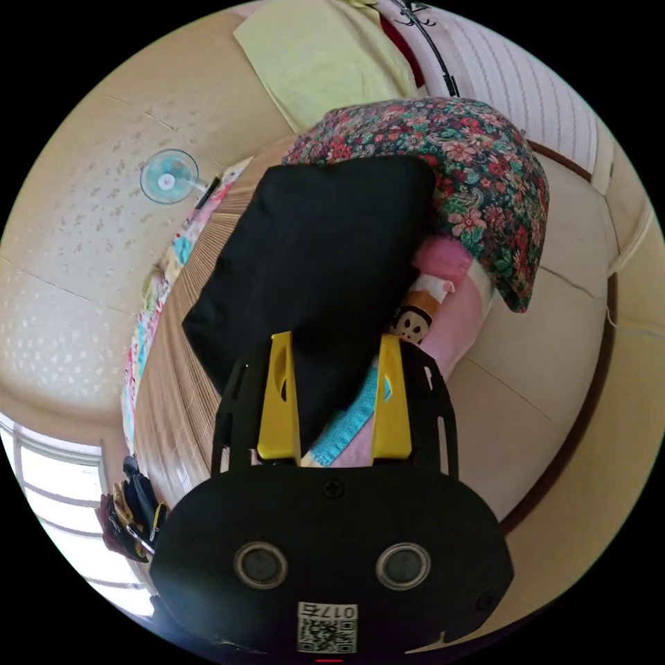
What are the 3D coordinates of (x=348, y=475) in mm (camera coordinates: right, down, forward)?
(4, 39, 47)

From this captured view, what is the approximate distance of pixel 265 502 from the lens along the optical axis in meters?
0.040

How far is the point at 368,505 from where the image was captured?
0.132 ft

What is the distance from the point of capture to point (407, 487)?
43 millimetres

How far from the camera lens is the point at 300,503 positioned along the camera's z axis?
0.040 m

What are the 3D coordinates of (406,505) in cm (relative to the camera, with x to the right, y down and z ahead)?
(2.0, 4.5, 3.9)

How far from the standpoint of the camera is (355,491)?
44 millimetres

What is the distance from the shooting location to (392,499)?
4.1 centimetres

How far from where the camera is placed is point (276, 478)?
4.6 cm

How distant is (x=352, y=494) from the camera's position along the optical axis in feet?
0.140

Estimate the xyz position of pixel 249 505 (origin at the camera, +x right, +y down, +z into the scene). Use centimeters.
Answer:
(-2.3, 4.5, 3.9)

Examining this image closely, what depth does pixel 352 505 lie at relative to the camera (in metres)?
0.040
